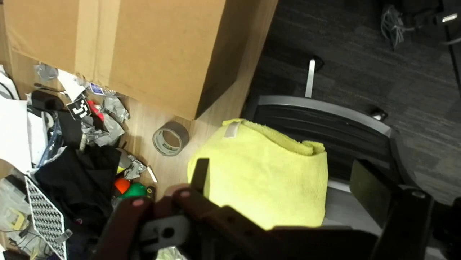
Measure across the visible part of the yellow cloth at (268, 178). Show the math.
Physical size: about 16.7 cm
Opposite edges: (193, 155), (325, 196)
Apparent size = sqrt((325 - 193)^2 + (196 - 155)^2) = 138 px
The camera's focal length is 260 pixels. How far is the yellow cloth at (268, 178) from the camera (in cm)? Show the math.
Distance = focal length * physical size / apparent size = 260 * 16.7 / 138 = 31.5 cm
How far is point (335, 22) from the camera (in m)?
1.182
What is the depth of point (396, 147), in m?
0.737
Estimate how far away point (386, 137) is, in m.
0.804
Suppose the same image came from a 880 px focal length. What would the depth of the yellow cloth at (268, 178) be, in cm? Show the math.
Distance = focal length * physical size / apparent size = 880 * 16.7 / 138 = 106.5 cm
